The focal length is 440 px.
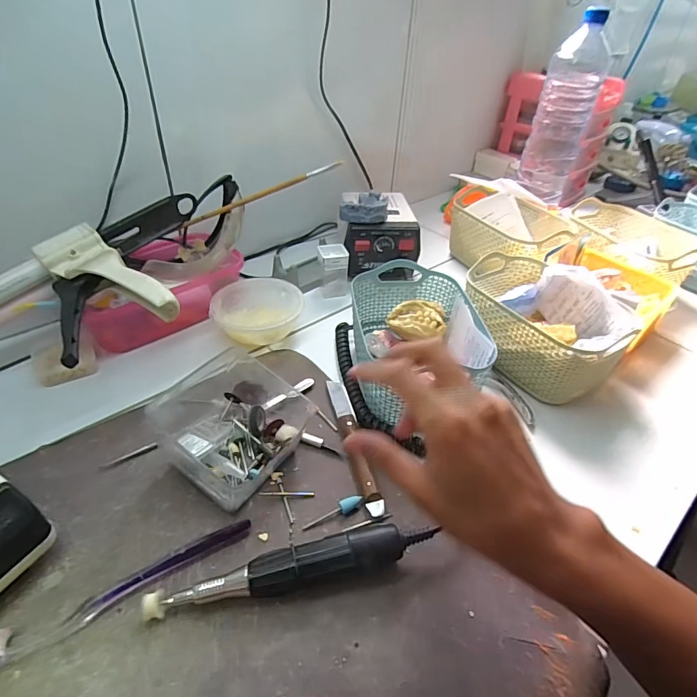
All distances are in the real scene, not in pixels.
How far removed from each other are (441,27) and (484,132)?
0.680 feet

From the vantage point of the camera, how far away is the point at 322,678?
0.872ft

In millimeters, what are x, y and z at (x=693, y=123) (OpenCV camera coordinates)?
(942, -616, 1202)

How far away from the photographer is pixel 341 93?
92.0cm

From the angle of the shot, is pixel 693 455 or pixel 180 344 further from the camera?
pixel 180 344

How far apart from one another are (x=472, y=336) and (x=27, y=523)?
1.228 feet

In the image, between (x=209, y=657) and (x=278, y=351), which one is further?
(x=278, y=351)

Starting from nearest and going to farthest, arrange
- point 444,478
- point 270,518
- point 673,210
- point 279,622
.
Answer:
point 444,478 < point 279,622 < point 270,518 < point 673,210

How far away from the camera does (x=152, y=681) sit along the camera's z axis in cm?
25.9

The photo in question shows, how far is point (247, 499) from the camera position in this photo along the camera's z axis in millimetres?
349

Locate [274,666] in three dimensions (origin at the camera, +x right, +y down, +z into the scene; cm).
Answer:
(-4.5, 19.4, 26.9)

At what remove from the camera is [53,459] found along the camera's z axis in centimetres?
37.2

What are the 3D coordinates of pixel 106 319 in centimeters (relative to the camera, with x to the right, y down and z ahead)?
(-25.3, -3.0, 46.1)

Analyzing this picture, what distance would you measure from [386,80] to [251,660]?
0.985 meters

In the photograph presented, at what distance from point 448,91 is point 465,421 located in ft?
2.852

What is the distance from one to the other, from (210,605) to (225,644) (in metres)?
0.025

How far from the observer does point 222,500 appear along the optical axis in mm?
342

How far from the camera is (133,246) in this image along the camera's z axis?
47.0 centimetres

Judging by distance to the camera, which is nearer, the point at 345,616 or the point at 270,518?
the point at 345,616

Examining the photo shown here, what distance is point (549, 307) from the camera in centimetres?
51.9

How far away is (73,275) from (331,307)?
28.7 centimetres

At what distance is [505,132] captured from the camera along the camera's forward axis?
2.867ft

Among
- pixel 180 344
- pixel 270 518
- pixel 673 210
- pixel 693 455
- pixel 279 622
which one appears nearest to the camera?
pixel 279 622
